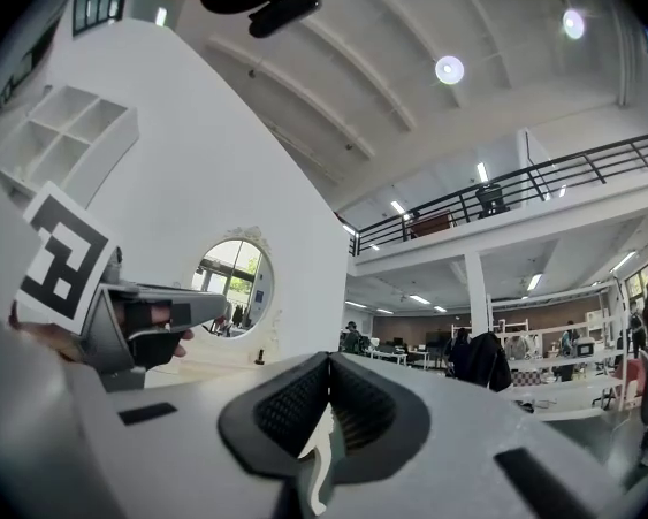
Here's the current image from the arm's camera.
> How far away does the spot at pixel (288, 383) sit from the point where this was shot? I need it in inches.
Somewhere near 3 in.
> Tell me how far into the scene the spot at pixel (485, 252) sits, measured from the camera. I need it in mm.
Looks like 2014 mm.
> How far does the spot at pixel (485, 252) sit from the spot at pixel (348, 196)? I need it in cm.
Close to 394 cm.
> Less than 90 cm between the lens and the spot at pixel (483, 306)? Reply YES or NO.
NO
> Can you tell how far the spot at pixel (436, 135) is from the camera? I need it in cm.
About 319 cm from the camera.
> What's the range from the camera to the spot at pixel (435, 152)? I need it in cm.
Roughly 322 cm from the viewpoint.
